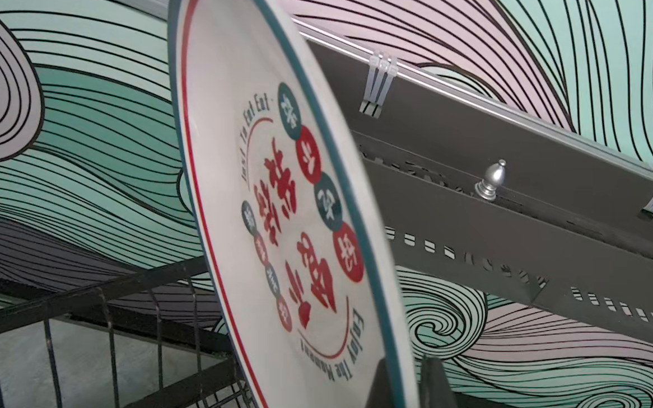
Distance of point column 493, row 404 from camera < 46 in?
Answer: yes
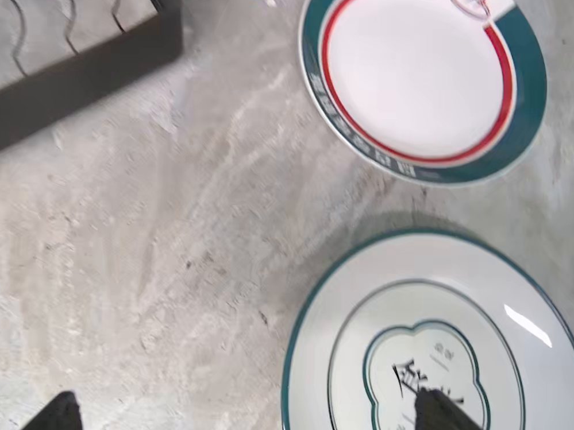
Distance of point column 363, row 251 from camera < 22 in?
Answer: yes
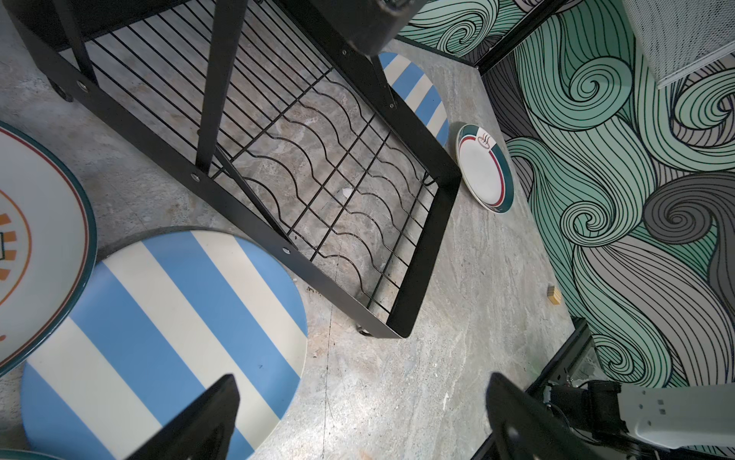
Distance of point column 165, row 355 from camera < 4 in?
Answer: no
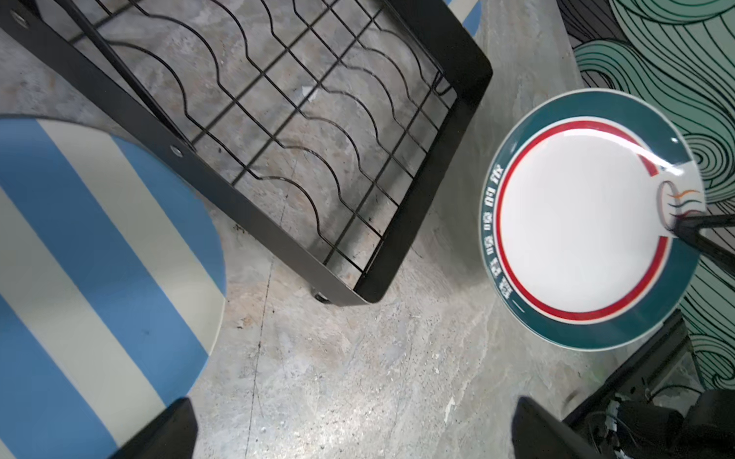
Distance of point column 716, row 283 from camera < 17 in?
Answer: no
